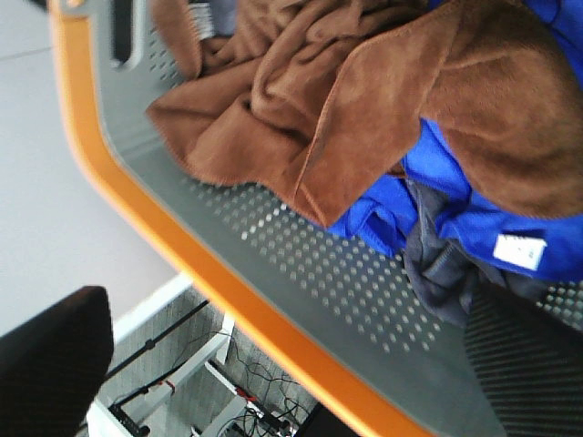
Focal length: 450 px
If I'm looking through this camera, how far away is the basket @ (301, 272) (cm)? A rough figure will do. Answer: I'd estimate 35 cm.
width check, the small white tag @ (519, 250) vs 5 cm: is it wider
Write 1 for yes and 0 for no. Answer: 0
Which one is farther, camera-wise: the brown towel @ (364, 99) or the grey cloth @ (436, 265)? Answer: The grey cloth is more distant.
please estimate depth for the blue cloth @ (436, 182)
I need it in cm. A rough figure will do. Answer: It's about 33 cm away.
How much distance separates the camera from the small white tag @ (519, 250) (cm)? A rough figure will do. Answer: Roughly 29 cm from the viewpoint.
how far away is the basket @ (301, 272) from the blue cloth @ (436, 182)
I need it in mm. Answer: About 122 mm apart.
